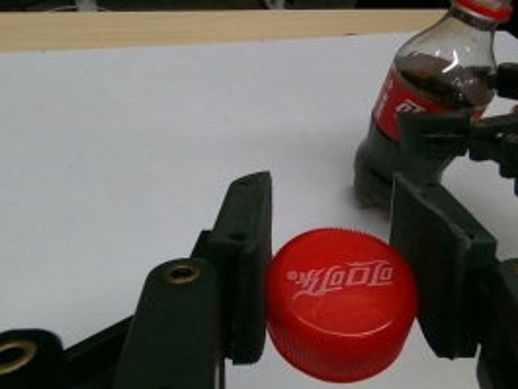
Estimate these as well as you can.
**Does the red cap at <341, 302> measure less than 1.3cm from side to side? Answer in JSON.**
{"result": false}

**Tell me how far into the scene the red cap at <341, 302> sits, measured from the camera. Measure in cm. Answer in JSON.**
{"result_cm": 8.6}

